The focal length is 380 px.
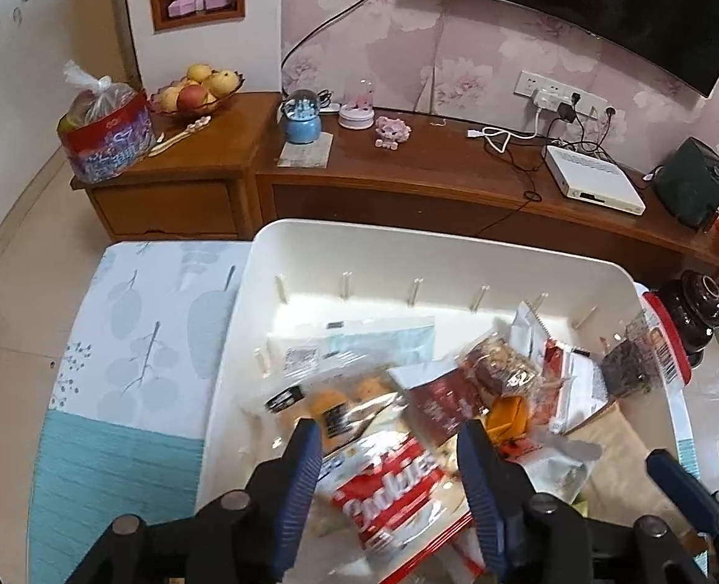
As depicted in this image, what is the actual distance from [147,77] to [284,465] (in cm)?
125.1

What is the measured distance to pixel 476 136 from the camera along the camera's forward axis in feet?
3.652

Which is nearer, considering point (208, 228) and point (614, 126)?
point (208, 228)

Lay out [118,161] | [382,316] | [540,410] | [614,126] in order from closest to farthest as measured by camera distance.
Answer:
[540,410], [382,316], [118,161], [614,126]

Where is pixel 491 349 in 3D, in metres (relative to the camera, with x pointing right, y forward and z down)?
(0.096, 0.265, 0.041)

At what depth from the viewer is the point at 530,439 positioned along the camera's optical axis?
215 millimetres

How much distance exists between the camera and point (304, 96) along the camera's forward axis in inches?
36.31

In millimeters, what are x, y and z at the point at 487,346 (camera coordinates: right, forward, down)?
(94, 268, 39)

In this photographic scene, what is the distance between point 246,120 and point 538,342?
85.6 centimetres

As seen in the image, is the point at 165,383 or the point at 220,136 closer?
the point at 165,383

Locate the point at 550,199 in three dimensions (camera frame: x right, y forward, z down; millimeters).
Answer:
(531, 966, -275)

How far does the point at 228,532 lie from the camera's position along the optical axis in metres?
0.061

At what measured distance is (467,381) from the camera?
0.232 m

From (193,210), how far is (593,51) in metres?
1.274

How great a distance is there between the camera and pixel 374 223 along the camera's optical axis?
103.8cm

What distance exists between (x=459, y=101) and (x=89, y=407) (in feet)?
4.119

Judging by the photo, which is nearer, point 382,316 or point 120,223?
point 382,316

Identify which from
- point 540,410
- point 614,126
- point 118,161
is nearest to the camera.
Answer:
point 540,410

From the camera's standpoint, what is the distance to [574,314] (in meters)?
0.323

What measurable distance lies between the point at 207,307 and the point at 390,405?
0.662ft

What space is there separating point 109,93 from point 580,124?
1.421 meters

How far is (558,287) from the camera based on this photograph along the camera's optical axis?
30.0 centimetres

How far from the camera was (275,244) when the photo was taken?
0.269m
